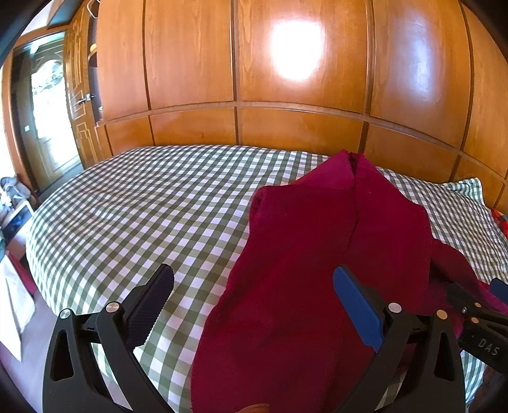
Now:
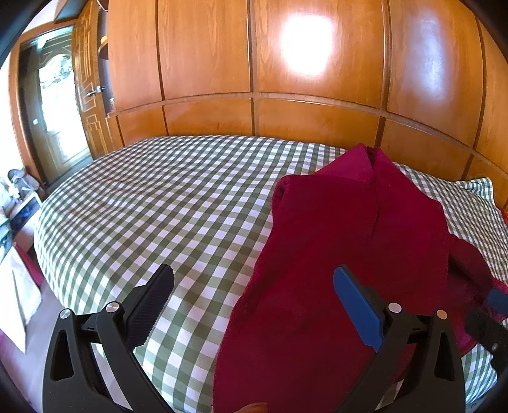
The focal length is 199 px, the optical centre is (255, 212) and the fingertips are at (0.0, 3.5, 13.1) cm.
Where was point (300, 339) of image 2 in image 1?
[270, 348]
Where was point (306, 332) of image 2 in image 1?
[277, 341]
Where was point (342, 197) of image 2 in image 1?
[319, 206]
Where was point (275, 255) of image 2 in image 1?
[250, 265]
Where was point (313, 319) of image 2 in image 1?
[284, 329]
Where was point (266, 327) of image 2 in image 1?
[237, 335]
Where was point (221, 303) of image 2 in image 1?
[198, 312]
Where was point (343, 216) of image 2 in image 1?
[319, 225]
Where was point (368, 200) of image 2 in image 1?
[346, 209]
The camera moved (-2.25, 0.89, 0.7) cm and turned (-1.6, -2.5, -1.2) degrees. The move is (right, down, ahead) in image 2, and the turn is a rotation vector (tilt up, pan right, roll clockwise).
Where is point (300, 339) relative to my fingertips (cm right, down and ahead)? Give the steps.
In image 1: (270, 348)
Lens distortion: too large to triangulate
Estimated depth ≈ 15.0 cm
Right of the camera ≈ 4.1 cm
Down from the camera ≈ 11.5 cm
Offset = (right, down, depth) - fingertips = (4.1, 11.5, 15.0) - (0.0, 3.5, 13.1) = (4.1, 8.0, 1.9) cm
Would closing now pinch that exact spot? no
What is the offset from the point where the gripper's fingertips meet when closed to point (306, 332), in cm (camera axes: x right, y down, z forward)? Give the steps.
In image 1: (277, 341)
Lens distortion: too large to triangulate
Estimated depth ≈ 15.5 cm
Right of the camera ≈ 4.7 cm
Down from the camera ≈ 11.2 cm
Offset = (right, down, depth) - fingertips = (4.7, 11.2, 15.5) - (0.0, 3.5, 13.1) = (4.7, 7.7, 2.4) cm
Would closing now pinch that exact spot? no
